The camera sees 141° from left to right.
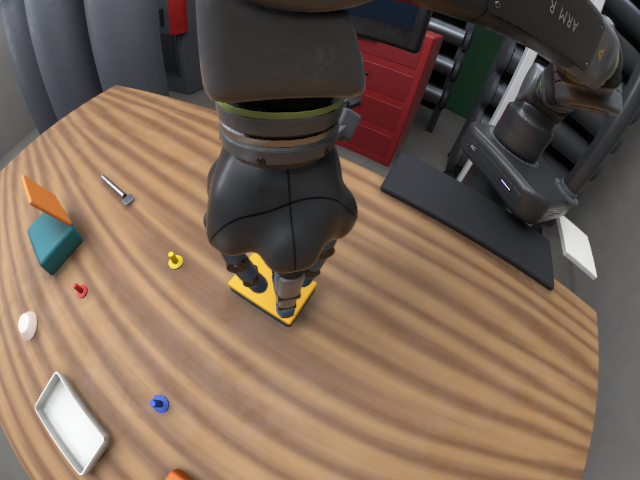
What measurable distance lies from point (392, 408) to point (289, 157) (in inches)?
12.59

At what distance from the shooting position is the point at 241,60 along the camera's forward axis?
62 mm

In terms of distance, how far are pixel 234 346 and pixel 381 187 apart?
0.380m

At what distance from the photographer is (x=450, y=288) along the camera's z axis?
388 millimetres

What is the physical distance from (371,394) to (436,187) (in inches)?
16.60

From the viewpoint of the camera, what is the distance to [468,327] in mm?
350

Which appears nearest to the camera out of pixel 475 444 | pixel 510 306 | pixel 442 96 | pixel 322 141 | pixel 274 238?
pixel 322 141

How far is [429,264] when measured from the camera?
41.1cm

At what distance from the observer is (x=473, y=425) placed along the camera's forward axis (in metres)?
0.258

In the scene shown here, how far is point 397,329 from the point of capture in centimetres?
34.0

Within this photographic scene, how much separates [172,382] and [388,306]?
31.5cm

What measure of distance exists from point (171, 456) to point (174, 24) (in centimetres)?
269.3

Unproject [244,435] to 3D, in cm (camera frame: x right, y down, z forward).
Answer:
(-8.9, 23.0, 23.6)

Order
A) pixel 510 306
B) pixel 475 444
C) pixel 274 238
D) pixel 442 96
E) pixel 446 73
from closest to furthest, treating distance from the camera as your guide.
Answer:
pixel 274 238 → pixel 475 444 → pixel 510 306 → pixel 446 73 → pixel 442 96

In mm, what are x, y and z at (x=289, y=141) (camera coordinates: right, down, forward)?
(-12, -39, 97)

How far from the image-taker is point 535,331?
13.85 inches

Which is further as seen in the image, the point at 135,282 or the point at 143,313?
the point at 135,282

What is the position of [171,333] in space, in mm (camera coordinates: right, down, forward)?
(-199, 125, 293)

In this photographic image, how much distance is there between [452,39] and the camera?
1431 mm

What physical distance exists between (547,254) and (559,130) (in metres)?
1.357

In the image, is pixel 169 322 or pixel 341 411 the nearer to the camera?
pixel 341 411

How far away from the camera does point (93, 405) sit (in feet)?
0.670

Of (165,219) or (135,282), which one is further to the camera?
(165,219)
